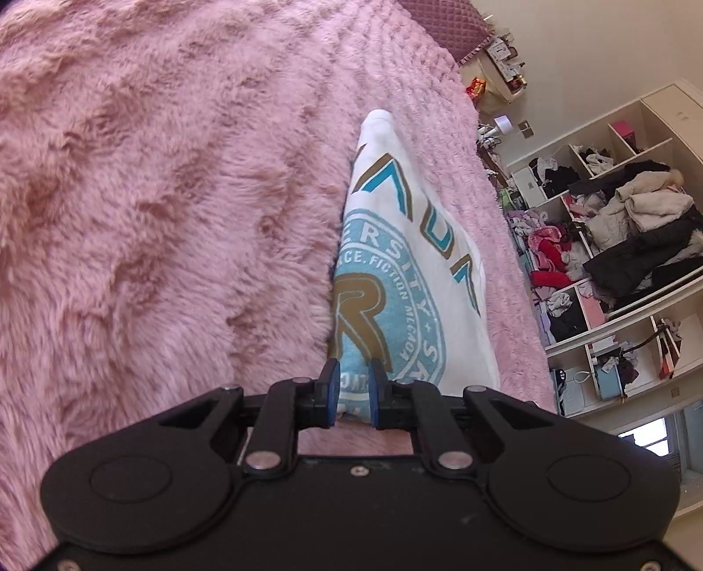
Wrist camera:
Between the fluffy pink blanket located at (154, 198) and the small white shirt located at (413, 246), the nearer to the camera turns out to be the fluffy pink blanket.
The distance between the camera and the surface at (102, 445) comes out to 5.1 centimeters.
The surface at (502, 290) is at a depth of 56.5 centimeters.
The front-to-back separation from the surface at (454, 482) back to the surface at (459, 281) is 30.0 centimeters.
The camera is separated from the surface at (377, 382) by 11.5 centimeters.
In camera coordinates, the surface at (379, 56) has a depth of 71.5 centimeters.
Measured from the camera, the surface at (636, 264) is 153.4 centimeters away.
